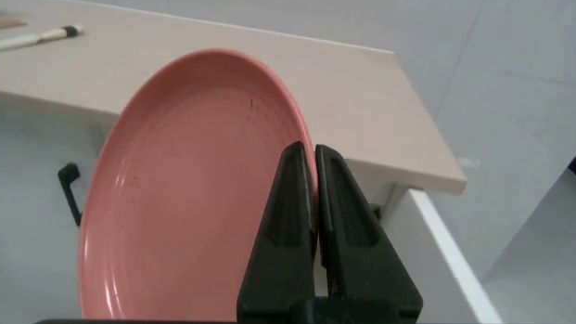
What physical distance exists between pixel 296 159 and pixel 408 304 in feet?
0.185

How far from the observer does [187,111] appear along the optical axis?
17.2 centimetres

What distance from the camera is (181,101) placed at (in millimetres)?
174

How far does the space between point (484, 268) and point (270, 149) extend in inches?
50.74

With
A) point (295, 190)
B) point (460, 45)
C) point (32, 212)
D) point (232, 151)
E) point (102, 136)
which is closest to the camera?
point (295, 190)

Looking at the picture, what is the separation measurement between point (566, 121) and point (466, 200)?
0.339 metres

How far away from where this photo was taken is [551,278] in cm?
136.7

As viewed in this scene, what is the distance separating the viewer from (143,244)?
178mm

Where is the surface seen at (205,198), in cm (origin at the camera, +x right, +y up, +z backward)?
(-4.4, -1.9, -16.2)

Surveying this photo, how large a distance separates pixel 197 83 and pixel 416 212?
25.0cm

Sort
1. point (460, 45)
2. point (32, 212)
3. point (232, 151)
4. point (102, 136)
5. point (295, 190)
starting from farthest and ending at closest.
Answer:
point (460, 45)
point (32, 212)
point (102, 136)
point (232, 151)
point (295, 190)

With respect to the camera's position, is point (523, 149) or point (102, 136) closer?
point (102, 136)

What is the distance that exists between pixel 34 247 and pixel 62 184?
0.187 m

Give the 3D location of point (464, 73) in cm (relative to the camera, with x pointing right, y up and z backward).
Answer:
(46.7, 23.4, -80.2)

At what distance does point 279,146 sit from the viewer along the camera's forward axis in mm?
134

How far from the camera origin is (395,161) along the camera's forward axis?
1.117 feet

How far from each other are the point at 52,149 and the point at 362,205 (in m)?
0.413

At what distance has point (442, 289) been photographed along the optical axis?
0.257 m

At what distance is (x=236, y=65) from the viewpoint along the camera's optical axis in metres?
0.146

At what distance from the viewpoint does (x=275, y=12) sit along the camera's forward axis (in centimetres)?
80.0

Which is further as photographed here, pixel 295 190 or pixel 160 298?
pixel 160 298

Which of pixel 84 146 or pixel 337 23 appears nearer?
pixel 84 146

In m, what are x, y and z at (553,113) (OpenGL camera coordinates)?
(0.717, 0.131, -0.815)
